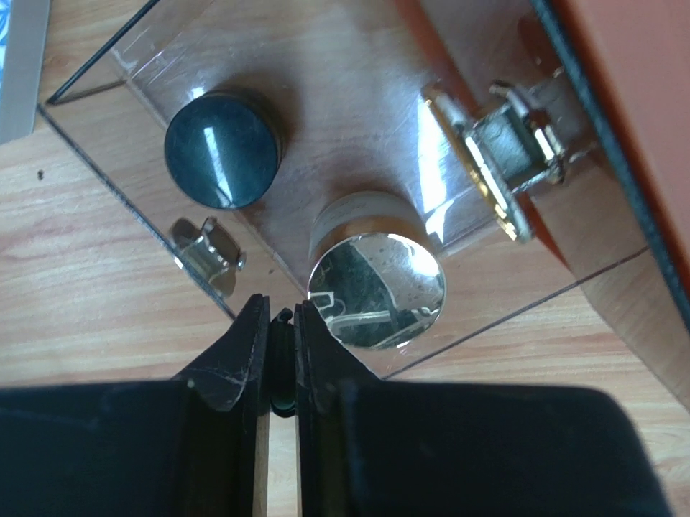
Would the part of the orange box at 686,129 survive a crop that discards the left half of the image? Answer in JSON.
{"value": "yes"}
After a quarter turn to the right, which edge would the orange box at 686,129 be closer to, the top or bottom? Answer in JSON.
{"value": "bottom"}
